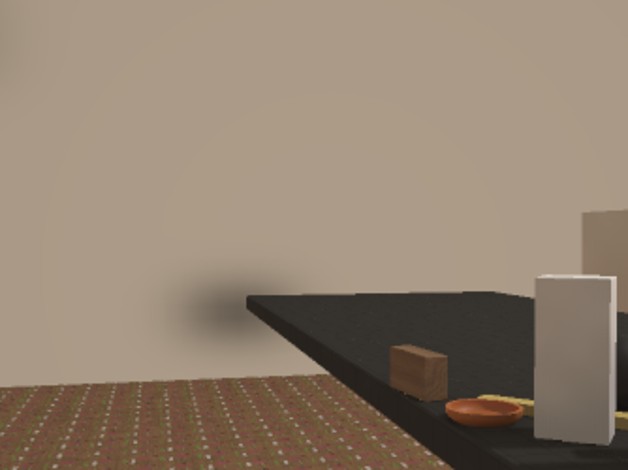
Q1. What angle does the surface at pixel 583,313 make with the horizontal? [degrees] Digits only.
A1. 90

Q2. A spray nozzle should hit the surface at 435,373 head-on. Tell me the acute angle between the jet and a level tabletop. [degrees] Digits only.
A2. 0

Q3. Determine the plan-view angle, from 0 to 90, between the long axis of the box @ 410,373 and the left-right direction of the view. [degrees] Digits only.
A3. 72

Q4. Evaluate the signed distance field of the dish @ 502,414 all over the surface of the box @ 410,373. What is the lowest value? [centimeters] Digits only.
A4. 4.2

